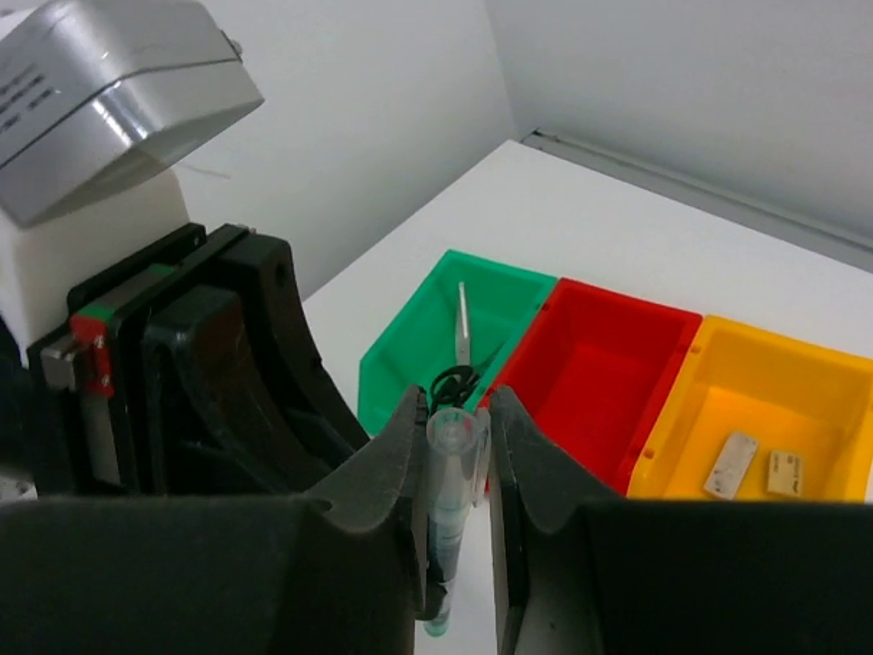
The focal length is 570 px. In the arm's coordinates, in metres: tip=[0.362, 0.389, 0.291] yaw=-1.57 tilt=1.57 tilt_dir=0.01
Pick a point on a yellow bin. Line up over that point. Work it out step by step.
Yellow bin: pixel (811, 402)
Going straight down, the gripper lands at: (593, 642)
Error right in the picture: about 0.181 m
Error up in the picture: about 0.139 m
Picture right, in the arm's axes = (cos(yaw), sin(yaw)) = (cos(-1.57), sin(-1.57)) = (0.001, -1.000)
Picture up, in the arm's axes = (-sin(yaw), cos(yaw)) = (1.000, 0.001)
Move = error right * picture right + error up * picture up = 0.181 * (0.001, -1.000) + 0.139 * (1.000, 0.001) = (0.139, -0.181) m
Target = tip + move = (0.362, 0.389) + (0.139, -0.181) = (0.501, 0.208) m
Length of the move = sqrt(0.139^2 + (-0.181)^2) = 0.228 m
Already lined up (within 0.02 m)? 0.228 >= 0.02, so no
